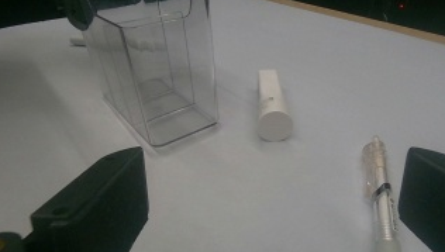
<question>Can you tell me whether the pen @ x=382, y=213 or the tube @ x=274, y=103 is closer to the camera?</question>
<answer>the pen</answer>
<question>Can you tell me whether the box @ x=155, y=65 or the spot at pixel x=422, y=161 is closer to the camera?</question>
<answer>the spot at pixel x=422, y=161</answer>
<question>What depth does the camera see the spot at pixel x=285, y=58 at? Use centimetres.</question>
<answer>36.9 centimetres</answer>
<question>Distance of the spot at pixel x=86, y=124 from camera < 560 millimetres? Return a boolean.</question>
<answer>true</answer>
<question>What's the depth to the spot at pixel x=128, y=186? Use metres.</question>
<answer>0.080 metres</answer>
